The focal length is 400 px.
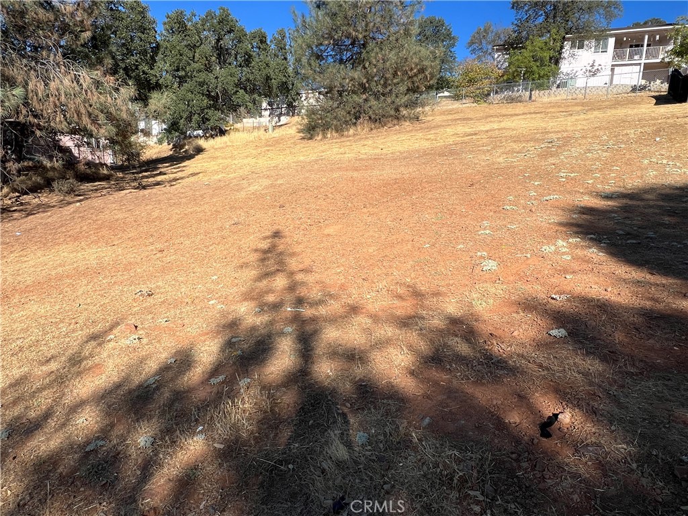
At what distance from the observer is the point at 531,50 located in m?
34.7

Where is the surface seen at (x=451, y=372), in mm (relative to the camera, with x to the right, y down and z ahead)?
(642, 686, 2414)

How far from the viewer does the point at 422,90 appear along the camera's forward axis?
22141 millimetres

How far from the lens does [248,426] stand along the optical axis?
218cm

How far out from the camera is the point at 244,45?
33.1m

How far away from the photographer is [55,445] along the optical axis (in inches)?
88.9

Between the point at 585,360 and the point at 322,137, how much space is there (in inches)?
815

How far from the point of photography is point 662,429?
1.82m

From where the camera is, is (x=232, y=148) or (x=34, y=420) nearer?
(x=34, y=420)

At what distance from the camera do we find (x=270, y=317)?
343cm

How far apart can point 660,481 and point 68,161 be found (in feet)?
52.4

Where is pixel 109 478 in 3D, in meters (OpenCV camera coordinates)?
(-1.16, 1.08, 1.99)

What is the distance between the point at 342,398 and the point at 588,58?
4845 cm

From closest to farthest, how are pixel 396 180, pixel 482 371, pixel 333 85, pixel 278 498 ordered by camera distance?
pixel 278 498
pixel 482 371
pixel 396 180
pixel 333 85

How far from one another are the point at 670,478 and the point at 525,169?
781 cm

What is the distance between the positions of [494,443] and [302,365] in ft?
4.22

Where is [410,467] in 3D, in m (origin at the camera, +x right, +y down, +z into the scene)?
(0.30, 0.94, 1.82)

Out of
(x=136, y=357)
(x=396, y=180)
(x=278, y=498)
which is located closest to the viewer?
(x=278, y=498)

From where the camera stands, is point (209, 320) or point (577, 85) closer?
point (209, 320)

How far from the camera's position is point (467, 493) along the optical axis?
5.48ft

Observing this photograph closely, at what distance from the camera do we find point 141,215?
829 cm

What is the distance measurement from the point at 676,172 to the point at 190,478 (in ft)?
28.2

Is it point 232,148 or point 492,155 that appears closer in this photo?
point 492,155
